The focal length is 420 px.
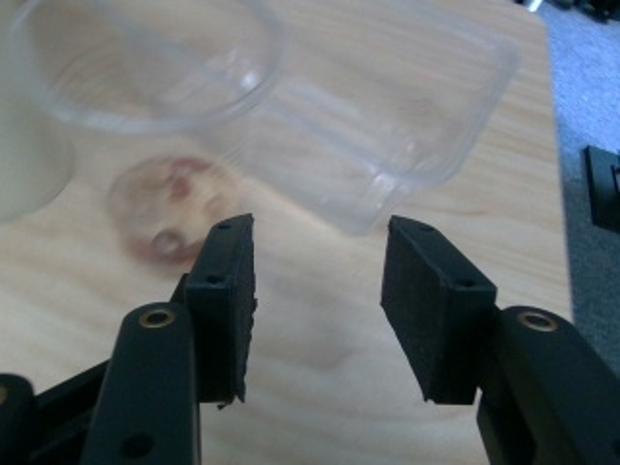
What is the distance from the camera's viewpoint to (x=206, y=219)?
192 mm

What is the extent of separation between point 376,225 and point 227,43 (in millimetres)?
158

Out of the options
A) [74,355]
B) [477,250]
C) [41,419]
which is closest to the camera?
[41,419]

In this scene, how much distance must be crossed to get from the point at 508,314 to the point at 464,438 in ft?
0.355

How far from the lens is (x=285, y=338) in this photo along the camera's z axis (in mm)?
168

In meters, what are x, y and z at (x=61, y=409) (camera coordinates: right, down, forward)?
(-0.037, 0.027, 0.060)

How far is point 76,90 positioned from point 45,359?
0.149 m

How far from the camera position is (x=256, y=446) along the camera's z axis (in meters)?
0.144

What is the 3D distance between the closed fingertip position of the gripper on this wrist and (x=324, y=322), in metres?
0.069

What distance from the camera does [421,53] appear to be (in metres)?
0.300

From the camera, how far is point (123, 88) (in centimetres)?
22.9

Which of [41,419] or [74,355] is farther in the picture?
[74,355]

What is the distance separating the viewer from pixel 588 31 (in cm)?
172.7

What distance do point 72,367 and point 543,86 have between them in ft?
1.079

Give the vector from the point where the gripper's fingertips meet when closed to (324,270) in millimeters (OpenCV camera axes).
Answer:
(6, 10, 76)

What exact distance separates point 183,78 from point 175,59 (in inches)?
0.73

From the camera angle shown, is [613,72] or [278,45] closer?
[278,45]

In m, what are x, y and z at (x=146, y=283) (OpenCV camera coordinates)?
(-0.068, 0.021, 0.169)

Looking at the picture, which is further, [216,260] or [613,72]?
[613,72]

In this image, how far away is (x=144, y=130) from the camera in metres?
0.215

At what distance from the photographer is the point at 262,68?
260 mm

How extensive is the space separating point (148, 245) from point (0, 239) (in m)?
0.061

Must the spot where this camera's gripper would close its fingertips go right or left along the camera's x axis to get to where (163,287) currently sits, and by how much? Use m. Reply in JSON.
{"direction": "left", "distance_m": 0.061}

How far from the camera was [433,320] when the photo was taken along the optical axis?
0.080 metres

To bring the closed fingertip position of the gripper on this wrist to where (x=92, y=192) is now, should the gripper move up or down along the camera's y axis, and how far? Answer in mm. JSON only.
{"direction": "up", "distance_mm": 25}

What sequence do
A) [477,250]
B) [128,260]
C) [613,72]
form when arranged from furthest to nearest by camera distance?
[613,72] > [477,250] > [128,260]

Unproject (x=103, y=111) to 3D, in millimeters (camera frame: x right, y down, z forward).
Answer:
(-111, -65, 217)
